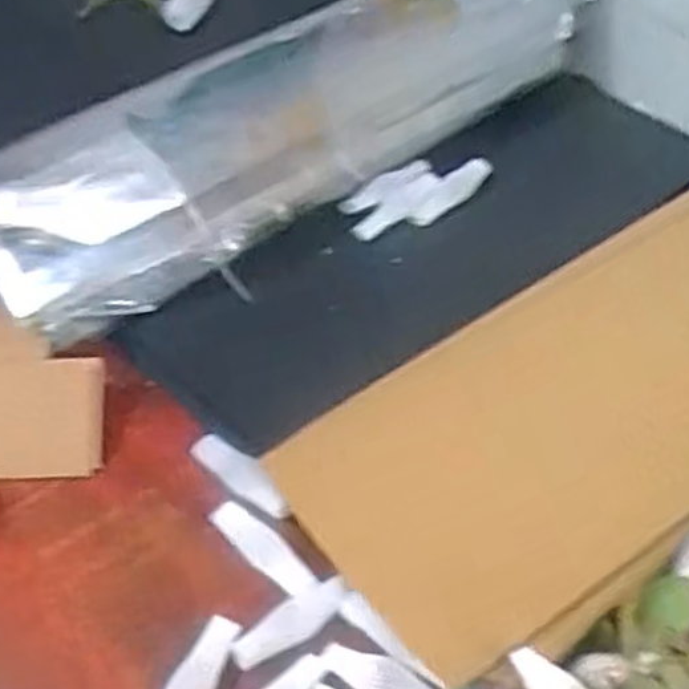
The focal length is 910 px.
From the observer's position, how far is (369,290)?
75.9 cm

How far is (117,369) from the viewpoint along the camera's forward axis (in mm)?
699

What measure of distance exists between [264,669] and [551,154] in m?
0.555

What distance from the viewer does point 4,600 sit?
0.592 metres

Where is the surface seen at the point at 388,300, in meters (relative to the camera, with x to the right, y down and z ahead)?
(0.038, -0.034, 0.757)

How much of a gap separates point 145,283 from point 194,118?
126 mm

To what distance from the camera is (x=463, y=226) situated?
0.813m

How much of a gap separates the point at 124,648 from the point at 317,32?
486 millimetres

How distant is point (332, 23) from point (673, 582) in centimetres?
50.2

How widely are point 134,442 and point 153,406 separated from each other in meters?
0.038

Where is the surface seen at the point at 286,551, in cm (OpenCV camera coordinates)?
(-3.7, 13.3, 57.5)

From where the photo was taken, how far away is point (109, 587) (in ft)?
1.955

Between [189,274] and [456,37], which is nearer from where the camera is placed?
[189,274]

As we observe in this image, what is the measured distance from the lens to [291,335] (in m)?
0.729

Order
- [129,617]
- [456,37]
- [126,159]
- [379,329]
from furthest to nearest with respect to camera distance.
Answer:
[456,37] → [379,329] → [126,159] → [129,617]

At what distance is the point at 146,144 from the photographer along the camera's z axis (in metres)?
0.679

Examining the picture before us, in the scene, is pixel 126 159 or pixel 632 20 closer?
pixel 126 159

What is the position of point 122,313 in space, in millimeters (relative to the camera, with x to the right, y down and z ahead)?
(-162, -19, 711)

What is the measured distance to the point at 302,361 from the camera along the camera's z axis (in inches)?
28.38

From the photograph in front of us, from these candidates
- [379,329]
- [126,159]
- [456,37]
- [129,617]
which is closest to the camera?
[129,617]

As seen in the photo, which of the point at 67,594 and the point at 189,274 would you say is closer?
the point at 67,594

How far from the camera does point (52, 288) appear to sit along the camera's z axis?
68.1 cm

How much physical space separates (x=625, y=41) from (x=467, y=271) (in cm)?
31.2
